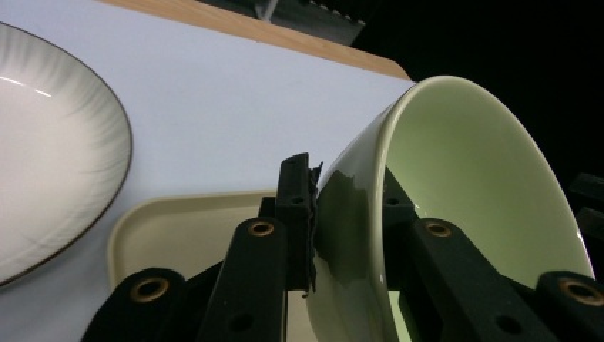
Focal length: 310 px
<question>Using depth, how far is the spot at x=302, y=171 from the bowl at x=462, y=177 (cm)?</question>
<answer>12.3</answer>
<question>Using depth, how far is the plate at x=49, y=143 from the spot at x=33, y=195 (cm)?</question>
<answer>3.7</answer>
<question>Using depth, how far is the spot at x=368, y=183 from the spot at x=137, y=32 (cm)?</question>
<answer>31.4</answer>
<question>Using depth, how far is the spot at x=76, y=160 from the spot at x=449, y=157 (cm)?</question>
<answer>22.3</answer>
<question>How much farther from the viewer is the bowl at x=462, y=177 than the spot at x=368, y=183 (cm)?</question>
<answer>10.0</answer>
<question>Which one's nearer, the spot at x=137, y=32 or the plate at x=49, y=143?</question>
<answer>plate at x=49, y=143</answer>
<question>I'd like the distance from the camera to the spot at x=449, y=157. Give it in cm.</question>
<answer>17.6</answer>
<question>The spot at x=33, y=195 is how far from the camera (cm)?</question>
<answer>16.8</answer>
